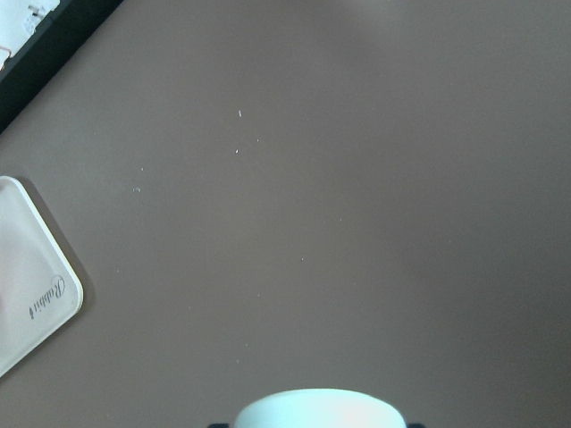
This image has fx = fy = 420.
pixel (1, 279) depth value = 610 millimeters
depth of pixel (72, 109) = 546 millimeters
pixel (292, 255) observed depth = 468 millimeters
